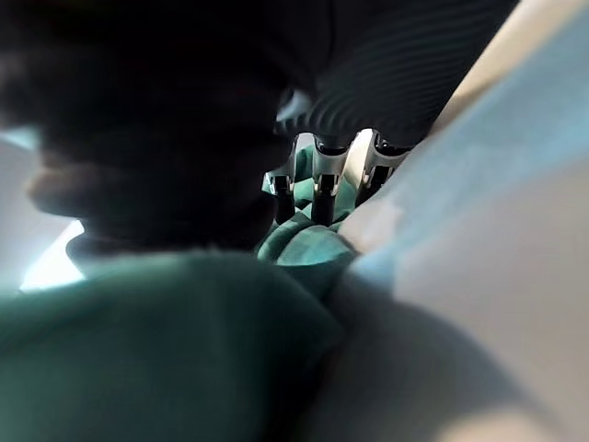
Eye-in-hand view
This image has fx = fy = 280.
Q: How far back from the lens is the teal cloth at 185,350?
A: Around 0.054 metres
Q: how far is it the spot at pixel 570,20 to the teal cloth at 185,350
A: Around 0.104 metres
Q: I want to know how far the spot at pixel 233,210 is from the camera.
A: Around 0.063 metres
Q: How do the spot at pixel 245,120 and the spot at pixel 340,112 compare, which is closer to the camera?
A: The spot at pixel 245,120
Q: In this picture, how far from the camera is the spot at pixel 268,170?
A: Around 0.064 metres
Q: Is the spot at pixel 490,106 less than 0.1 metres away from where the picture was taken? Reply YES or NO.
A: YES
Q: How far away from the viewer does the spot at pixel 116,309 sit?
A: Around 0.056 metres
